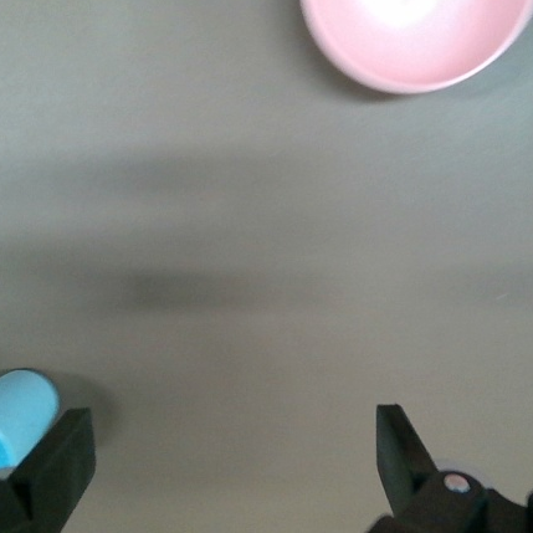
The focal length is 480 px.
Prompt: Find the distance between the pink bowl at (424,5) and the camera. (Unit: m)
Response: Roughly 0.313 m.

Prompt: lateral offset of the pink bowl at (424,5) from the gripper fingers, in m?
Response: Best guess: 0.114 m to the right.

